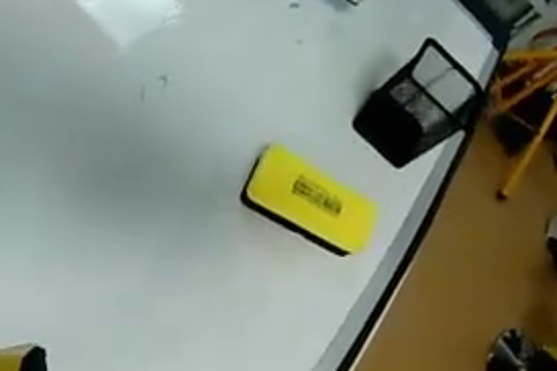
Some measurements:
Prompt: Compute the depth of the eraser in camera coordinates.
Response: 34.9 cm.

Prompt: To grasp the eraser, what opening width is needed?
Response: 5.4 cm.

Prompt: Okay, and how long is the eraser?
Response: 11.7 cm.

